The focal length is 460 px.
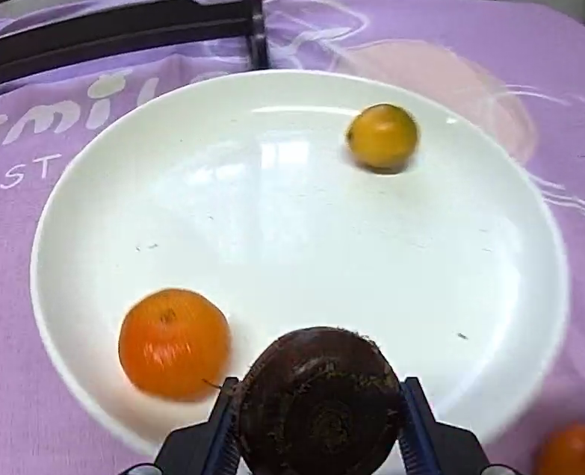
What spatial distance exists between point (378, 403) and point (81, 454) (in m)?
0.134

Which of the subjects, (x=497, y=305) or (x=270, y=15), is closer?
(x=497, y=305)

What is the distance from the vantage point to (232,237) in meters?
0.234

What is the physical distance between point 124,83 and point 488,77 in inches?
11.55

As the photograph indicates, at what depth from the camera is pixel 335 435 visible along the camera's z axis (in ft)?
0.314

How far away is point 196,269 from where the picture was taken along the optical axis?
22.0 cm

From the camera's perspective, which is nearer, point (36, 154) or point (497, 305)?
point (497, 305)

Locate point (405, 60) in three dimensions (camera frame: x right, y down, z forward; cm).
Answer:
(9.0, -14.6, 34.9)

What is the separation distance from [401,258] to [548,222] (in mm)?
80

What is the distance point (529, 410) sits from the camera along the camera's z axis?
17.7 centimetres

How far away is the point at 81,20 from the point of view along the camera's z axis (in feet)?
1.016

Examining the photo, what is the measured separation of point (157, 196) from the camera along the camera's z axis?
0.817 ft

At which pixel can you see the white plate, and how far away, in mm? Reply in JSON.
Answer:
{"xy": [88, 205], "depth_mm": 225}

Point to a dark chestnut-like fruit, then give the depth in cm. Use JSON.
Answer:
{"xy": [323, 411], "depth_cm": 9.5}

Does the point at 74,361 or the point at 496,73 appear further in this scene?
the point at 496,73

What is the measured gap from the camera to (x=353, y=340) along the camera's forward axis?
4.00 inches

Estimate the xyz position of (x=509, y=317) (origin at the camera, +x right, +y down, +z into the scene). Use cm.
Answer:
(10.1, 3.6, 19.6)

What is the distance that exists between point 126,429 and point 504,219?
210 millimetres

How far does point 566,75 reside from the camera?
0.364 meters
